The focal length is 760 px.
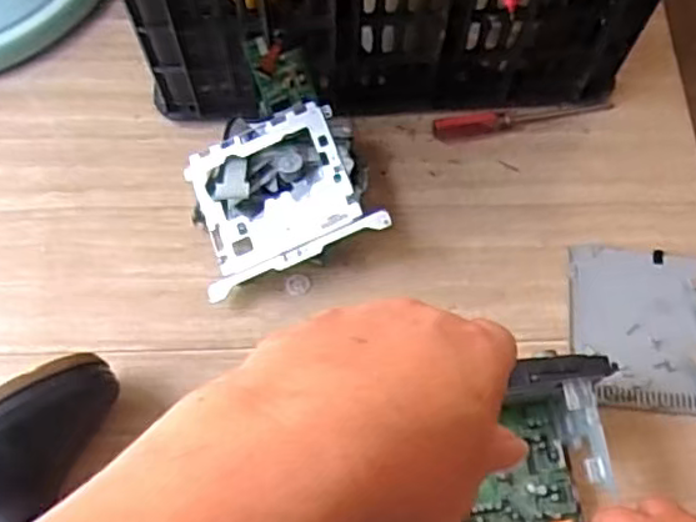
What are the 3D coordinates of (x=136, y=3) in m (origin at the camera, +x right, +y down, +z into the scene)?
(-0.182, -0.223, 0.660)

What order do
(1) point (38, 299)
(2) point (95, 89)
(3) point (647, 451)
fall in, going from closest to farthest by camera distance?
(3) point (647, 451) < (1) point (38, 299) < (2) point (95, 89)

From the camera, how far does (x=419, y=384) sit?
8.34 inches

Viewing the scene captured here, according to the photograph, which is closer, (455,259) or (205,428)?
(205,428)

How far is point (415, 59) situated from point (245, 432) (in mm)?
624

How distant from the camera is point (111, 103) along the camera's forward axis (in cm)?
83.6

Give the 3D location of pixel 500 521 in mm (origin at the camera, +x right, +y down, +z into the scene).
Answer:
(127, 217, 627)

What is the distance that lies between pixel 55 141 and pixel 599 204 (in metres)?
0.573

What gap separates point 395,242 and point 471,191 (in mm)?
98

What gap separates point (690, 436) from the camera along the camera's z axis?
670 millimetres

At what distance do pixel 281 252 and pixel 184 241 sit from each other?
112mm

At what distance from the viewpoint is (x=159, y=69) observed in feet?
2.450

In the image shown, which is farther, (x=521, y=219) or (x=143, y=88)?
(x=143, y=88)

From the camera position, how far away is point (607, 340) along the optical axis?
711 mm

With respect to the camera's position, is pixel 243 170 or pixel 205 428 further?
pixel 243 170

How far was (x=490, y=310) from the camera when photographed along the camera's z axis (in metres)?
0.723

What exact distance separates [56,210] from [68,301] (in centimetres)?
10.2

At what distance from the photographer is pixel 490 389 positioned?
0.234 m

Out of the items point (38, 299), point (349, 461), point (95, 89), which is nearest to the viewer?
point (349, 461)

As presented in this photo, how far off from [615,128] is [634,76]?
0.074 metres

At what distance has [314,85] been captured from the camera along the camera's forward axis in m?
0.762

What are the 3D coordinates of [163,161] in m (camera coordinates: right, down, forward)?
(-0.195, -0.105, 0.808)

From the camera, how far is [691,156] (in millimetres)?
799
